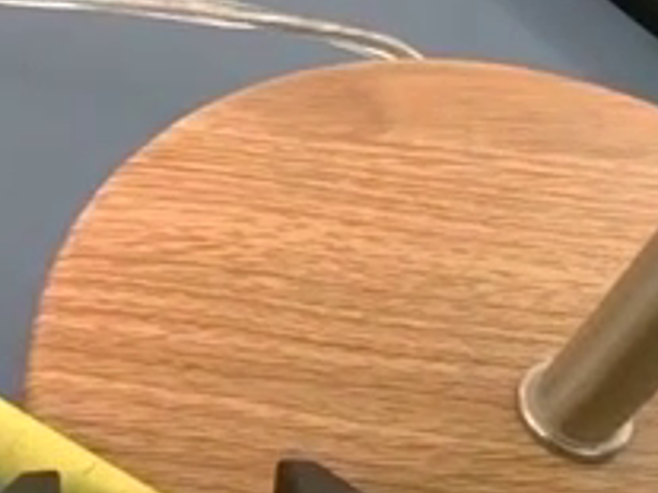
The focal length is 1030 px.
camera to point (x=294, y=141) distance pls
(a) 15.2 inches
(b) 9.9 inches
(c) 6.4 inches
c

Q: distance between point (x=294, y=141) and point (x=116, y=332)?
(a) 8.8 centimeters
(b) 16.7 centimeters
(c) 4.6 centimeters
c

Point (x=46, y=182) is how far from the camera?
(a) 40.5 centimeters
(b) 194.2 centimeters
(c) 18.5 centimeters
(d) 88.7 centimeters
c

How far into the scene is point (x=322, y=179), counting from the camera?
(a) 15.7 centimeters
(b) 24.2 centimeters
a

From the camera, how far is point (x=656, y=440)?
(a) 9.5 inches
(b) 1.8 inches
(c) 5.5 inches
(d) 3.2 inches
c

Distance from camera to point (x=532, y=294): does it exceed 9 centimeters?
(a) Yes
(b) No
a

